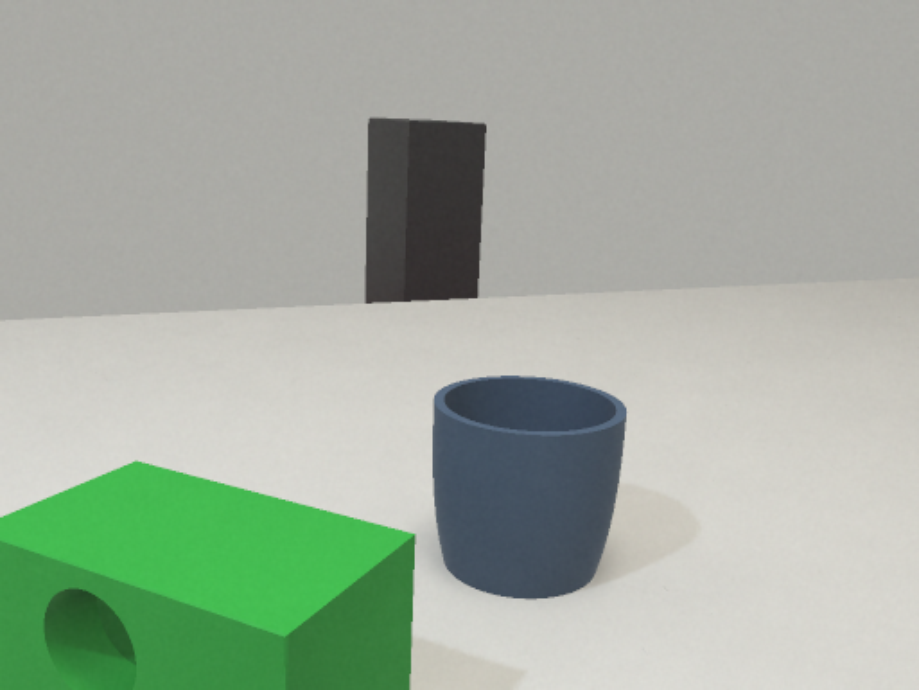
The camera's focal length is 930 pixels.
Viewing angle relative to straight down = 76°
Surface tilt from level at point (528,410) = 89°
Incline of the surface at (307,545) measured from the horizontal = 0°
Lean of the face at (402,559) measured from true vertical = 1°
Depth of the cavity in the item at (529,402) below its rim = 61 mm
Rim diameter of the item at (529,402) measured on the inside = 64 mm
